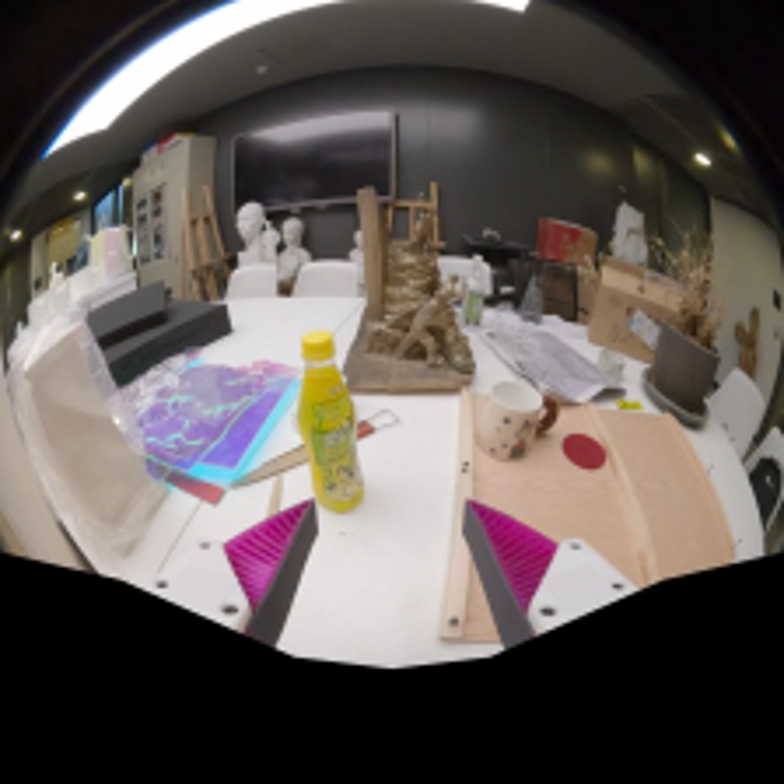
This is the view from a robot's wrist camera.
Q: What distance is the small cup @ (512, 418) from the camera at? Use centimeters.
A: roughly 40.4 cm
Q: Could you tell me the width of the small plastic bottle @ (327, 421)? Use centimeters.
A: roughly 5.7 cm
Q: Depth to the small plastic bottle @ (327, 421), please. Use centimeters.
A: roughly 29.3 cm
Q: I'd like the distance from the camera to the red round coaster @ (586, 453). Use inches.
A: roughly 17.4 in
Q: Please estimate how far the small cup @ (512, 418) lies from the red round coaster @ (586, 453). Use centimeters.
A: roughly 18.4 cm
